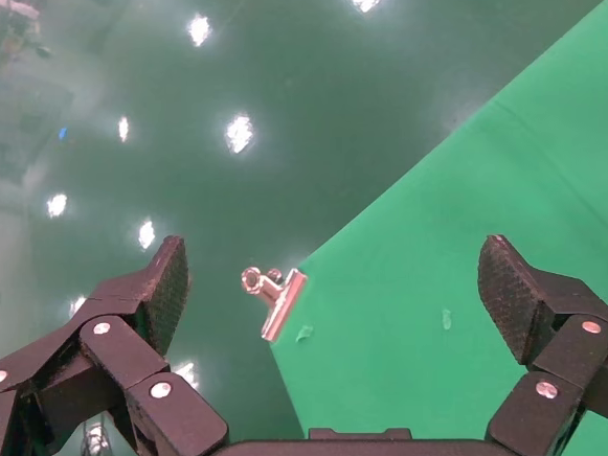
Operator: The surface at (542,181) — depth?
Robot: 312 millimeters.
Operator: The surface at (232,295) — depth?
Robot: 500 millimeters.
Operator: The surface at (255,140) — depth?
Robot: 505 millimeters.
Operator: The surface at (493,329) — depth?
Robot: 322 millimeters.
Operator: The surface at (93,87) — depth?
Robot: 789 millimeters.
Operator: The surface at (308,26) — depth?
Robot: 475 millimeters.
